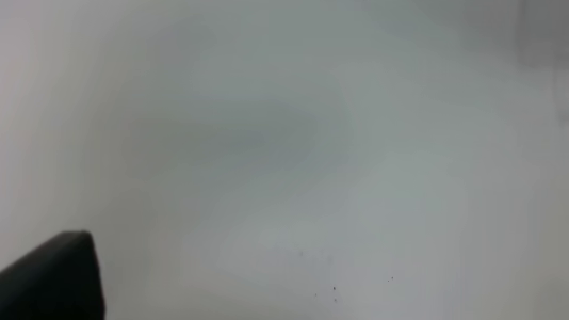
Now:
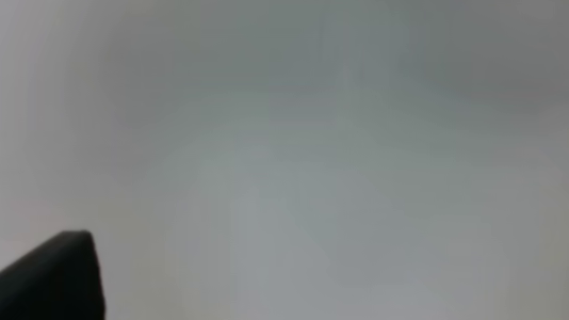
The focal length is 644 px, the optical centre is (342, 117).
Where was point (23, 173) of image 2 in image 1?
[8, 7]
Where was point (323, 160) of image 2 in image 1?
[312, 59]
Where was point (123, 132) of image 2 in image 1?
out of view
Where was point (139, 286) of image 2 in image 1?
[96, 135]
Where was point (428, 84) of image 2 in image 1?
[431, 14]
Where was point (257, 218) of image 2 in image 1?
[233, 97]
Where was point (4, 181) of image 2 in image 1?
out of view
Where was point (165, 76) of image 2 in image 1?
out of view
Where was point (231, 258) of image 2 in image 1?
[198, 129]
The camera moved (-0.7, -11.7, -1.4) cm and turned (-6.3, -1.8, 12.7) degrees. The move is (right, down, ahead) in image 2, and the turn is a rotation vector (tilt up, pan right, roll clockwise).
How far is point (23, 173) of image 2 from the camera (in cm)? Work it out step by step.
In image 1: (8, 7)
Lens distortion: small
Without the rotation = (8, 7) rotated by (6.3, 1.8, -12.7) degrees = (4, 11)
Disparity in y = 11 - 173 = -162 px
Pixels from centre = 11 - 117 = -106 px
Depth = (focal length * move down - pixels from centre * move ahead) / disparity = (644 * (-11.7) - (-106) * (-1.4)) / (-162) = (-7534.8 - 148.4) / (-162) = -7683.2 / (-162) = 47.4 cm
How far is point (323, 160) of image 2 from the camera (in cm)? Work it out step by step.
In image 1: (312, 59)
Lens distortion: small
Without the rotation = (312, 59) rotated by (6.3, 1.8, -12.7) degrees = (312, -7)
Disparity in y = -7 - 160 = -167 px
Pixels from centre = -7 - 117 = -124 px
Depth = (focal length * move down - pixels from centre * move ahead) / disparity = (644 * (-11.7) - (-124) * (-1.4)) / (-167) = (-7534.8 - 173.6) / (-167) = -7708.4 / (-167) = 46.2 cm
